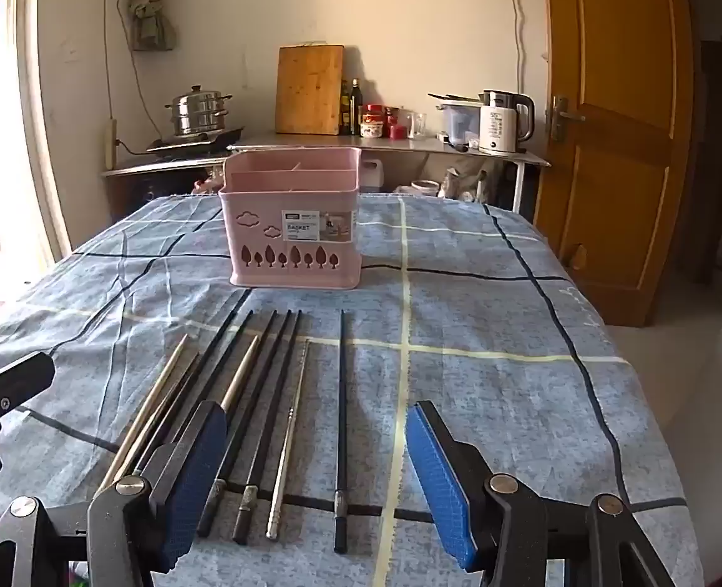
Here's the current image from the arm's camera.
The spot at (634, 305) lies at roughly one hundred fifty-seven centimetres from the camera.
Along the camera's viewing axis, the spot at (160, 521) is six centimetres out.
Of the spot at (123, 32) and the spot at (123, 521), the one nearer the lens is the spot at (123, 521).
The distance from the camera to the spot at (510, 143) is one hundred twenty-four centimetres.
